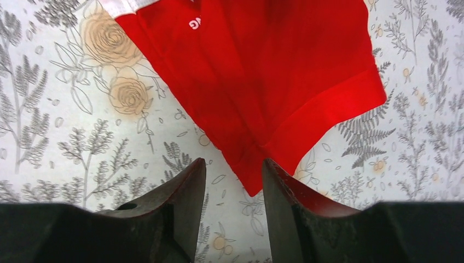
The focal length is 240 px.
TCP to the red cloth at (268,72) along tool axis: 82 millimetres
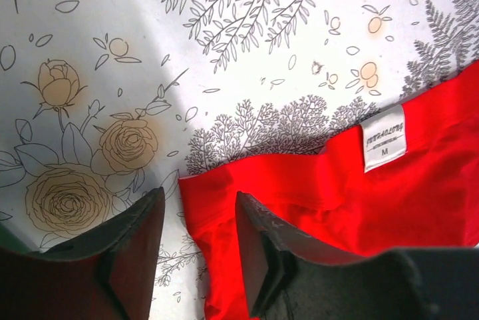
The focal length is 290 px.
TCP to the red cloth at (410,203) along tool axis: 27 millimetres
